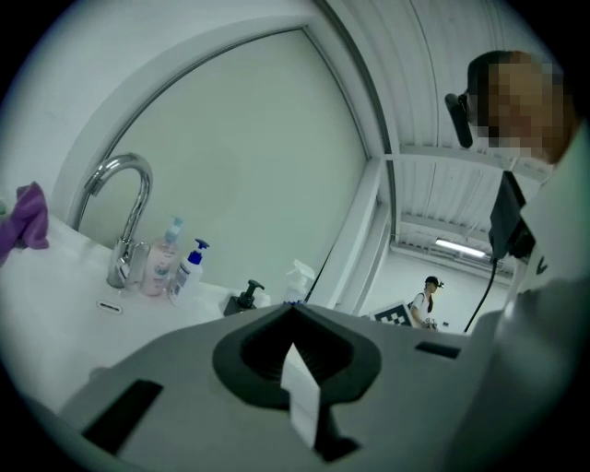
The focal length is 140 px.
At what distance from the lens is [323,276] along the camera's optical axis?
4.256ft

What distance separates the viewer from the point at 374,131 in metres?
1.17

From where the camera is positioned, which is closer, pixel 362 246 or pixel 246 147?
pixel 246 147

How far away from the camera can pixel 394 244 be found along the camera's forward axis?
329.9 centimetres

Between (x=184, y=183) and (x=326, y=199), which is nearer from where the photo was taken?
(x=184, y=183)

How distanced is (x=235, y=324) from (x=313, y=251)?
3.527ft

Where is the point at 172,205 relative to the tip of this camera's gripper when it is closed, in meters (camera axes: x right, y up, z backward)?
(-0.438, 0.167, -0.292)

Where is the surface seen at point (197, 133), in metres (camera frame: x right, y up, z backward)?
(-0.352, 0.385, -0.385)

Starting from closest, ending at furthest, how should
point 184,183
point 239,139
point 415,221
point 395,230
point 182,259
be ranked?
point 182,259, point 184,183, point 239,139, point 415,221, point 395,230

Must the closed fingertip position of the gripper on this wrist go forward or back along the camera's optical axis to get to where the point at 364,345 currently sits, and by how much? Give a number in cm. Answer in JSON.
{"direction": "back", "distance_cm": 5.9}

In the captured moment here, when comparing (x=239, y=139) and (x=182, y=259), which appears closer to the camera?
(x=182, y=259)

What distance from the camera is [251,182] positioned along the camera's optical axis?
0.60 meters

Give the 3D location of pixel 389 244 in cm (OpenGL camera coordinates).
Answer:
(258.4, -21.3, -328.4)

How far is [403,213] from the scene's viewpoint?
8.173ft

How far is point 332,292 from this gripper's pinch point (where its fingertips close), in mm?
1227

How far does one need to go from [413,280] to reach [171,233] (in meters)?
4.42

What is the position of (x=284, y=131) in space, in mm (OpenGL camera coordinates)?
(-45, 567, -641)

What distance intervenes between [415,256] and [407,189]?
2171mm

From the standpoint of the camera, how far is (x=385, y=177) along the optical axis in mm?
1708

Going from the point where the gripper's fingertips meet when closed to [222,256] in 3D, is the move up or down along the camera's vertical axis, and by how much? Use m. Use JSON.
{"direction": "down", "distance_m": 0.038}

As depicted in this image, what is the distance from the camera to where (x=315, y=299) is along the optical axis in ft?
4.06

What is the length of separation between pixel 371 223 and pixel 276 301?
1980 millimetres

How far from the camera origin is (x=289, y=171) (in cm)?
73.9

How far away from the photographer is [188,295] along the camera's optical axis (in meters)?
0.27

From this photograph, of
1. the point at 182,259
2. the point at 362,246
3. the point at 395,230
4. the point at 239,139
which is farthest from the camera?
the point at 395,230

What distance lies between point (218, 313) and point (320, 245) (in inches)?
37.57

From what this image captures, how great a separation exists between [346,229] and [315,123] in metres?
0.98
